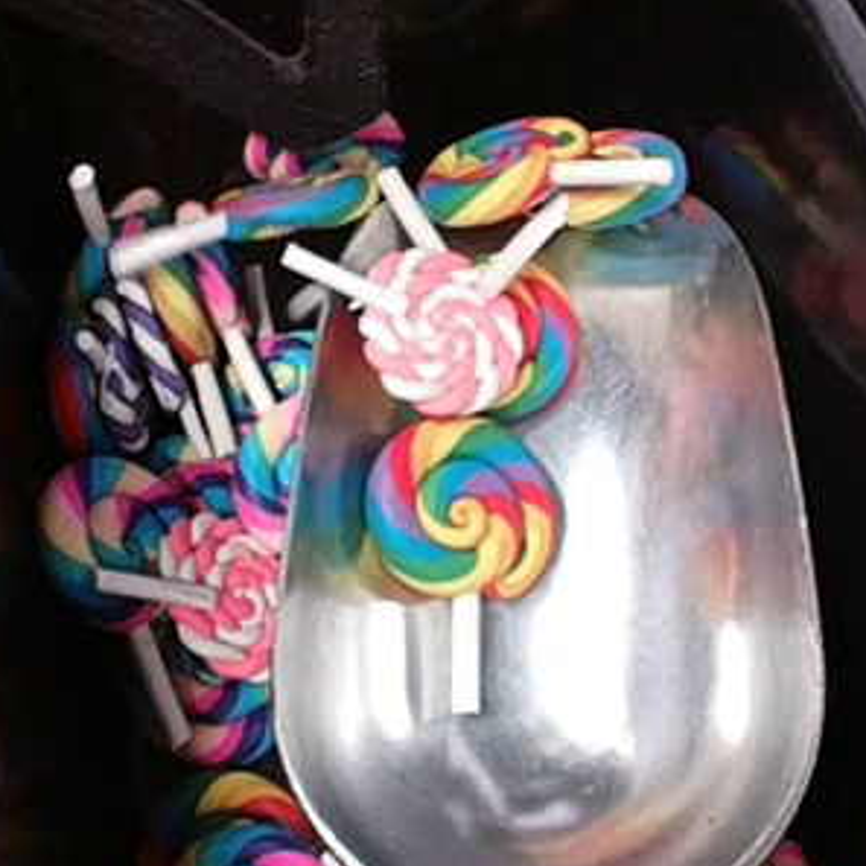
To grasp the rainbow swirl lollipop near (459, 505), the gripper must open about 2.4 centimeters.
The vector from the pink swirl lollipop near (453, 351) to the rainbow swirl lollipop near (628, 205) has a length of 3.3 centimeters.
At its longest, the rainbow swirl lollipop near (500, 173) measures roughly 2.4 centimeters.
